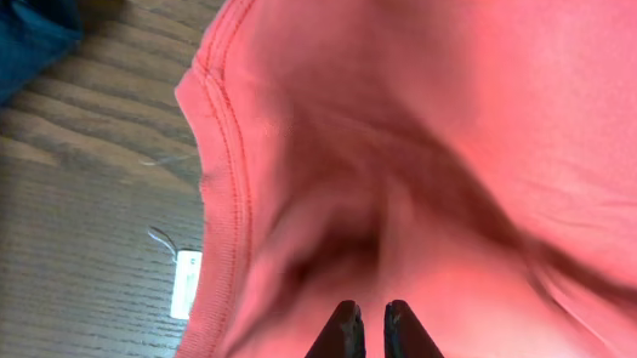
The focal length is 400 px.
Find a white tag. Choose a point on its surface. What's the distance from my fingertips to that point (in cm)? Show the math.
Where the fingertips would meet: at (369, 321), depth ~ 9.5 cm
White tag: at (189, 257), depth ~ 18.5 cm
Forward = object depth - fingertip depth = 18.5 - 9.5 = 9.0 cm
Right of the fingertips ~ -8.6 cm
Down from the fingertips ~ 0.2 cm
Distance = sqrt(forward**2 + right**2 + down**2) = sqrt(9.0**2 + (-8.6)**2 + 0.2**2) = 12.4 cm
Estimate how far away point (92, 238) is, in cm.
17.7
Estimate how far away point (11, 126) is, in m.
0.170
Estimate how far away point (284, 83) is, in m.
0.182
